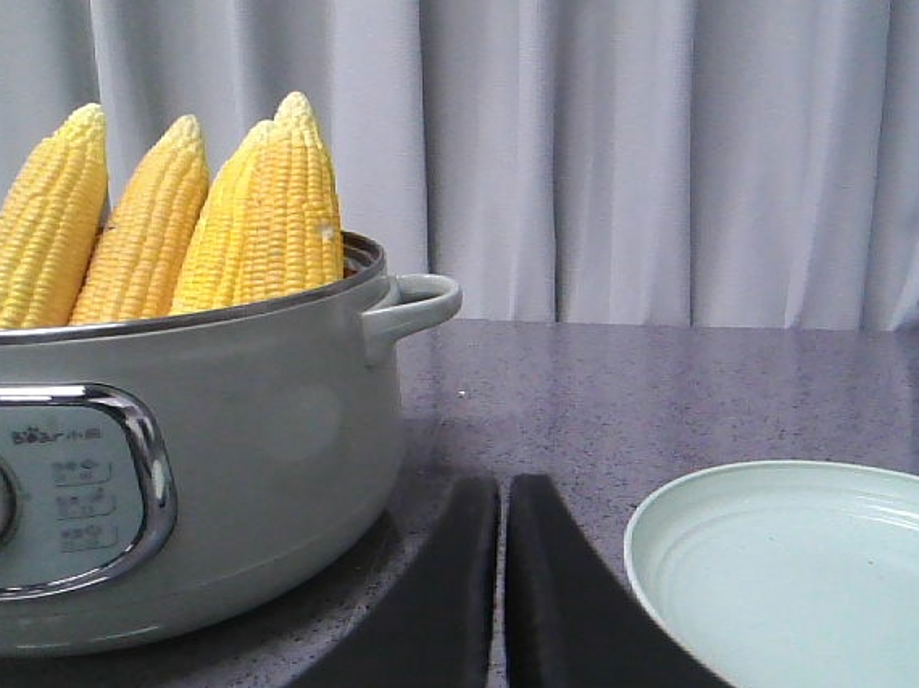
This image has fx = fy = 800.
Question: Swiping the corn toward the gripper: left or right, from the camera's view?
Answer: right

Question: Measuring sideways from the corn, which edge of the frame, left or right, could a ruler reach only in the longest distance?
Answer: right

